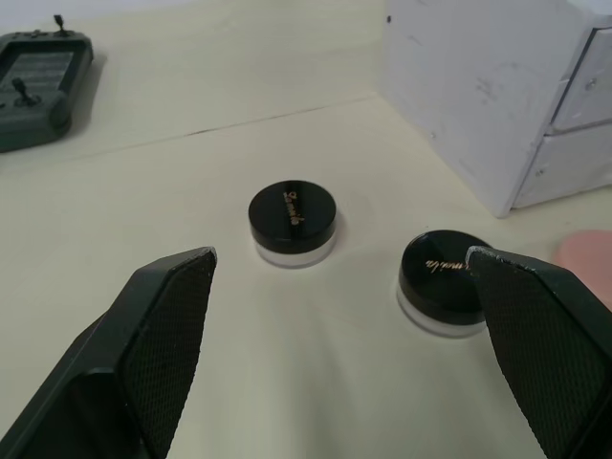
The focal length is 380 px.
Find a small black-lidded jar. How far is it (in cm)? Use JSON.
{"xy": [436, 289], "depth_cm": 17.7}
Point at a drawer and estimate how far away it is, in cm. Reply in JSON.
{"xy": [587, 100], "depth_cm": 18.8}
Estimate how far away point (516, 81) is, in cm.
20.0
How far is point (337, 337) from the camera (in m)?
0.187
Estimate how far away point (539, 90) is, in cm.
18.8
